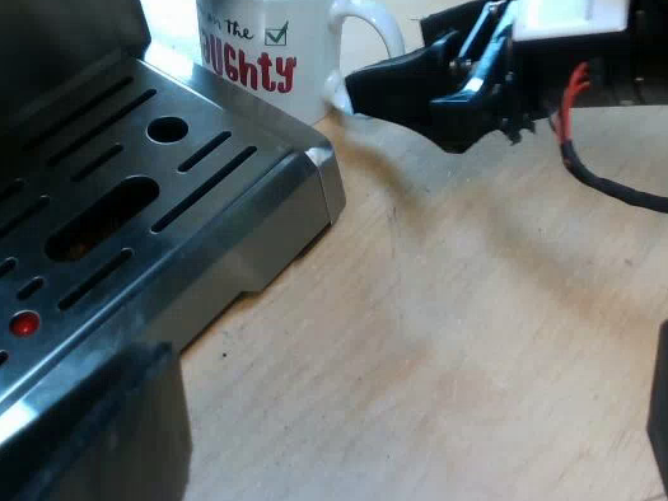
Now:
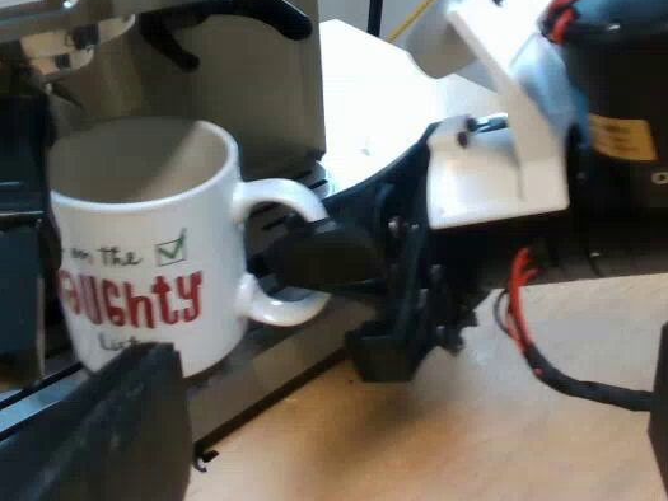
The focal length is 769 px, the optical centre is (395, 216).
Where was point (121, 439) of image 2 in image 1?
on the gripper
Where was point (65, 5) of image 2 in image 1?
out of view
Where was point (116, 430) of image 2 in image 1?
on the gripper
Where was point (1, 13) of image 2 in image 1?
out of view
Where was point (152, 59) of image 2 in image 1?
out of view
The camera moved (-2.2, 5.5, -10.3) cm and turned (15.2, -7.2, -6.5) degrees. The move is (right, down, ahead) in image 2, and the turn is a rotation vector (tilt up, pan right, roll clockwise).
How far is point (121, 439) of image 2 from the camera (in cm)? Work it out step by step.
Match in image 1: it moves with the camera, so can't triangulate
Estimated depth ≈ 9.4 cm
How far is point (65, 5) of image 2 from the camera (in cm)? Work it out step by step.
Match in image 1: out of view, so can't triangulate
Estimated depth ≈ 24.3 cm
